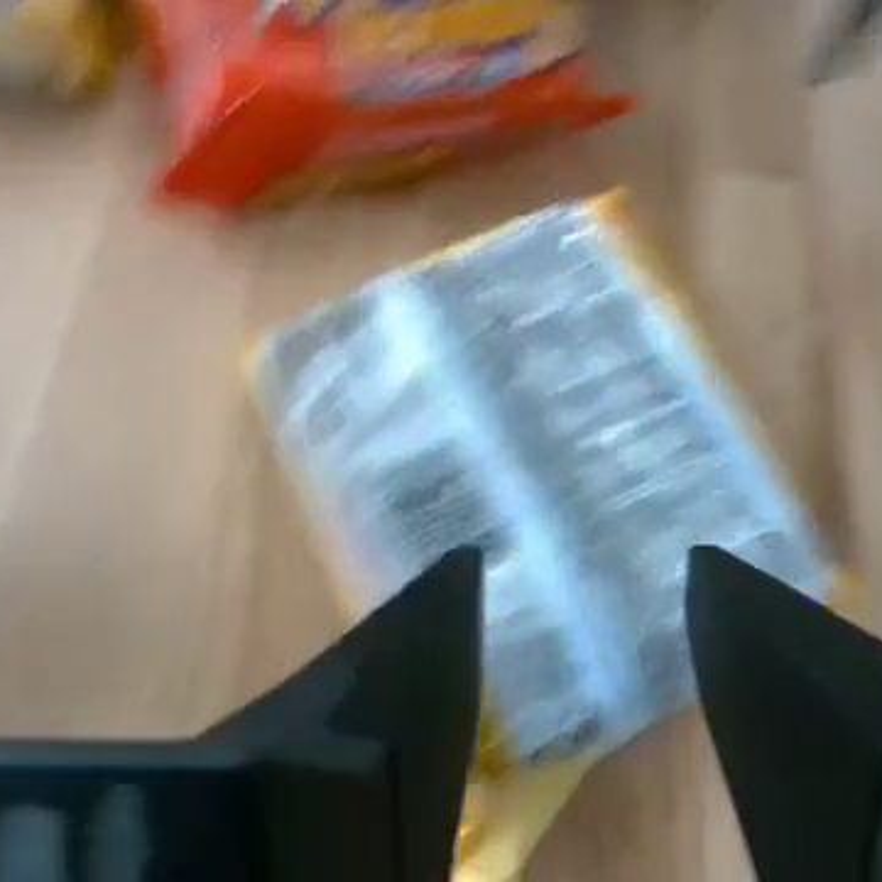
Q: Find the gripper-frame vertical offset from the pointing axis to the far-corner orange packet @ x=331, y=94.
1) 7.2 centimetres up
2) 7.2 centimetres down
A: 1) 7.2 centimetres up
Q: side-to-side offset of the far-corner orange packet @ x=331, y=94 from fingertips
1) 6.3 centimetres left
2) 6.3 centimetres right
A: 1) 6.3 centimetres left
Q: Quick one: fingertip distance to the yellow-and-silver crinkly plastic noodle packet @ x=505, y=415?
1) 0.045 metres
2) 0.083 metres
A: 2) 0.083 metres
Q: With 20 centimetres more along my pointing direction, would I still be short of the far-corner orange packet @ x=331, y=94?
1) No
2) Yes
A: 1) No
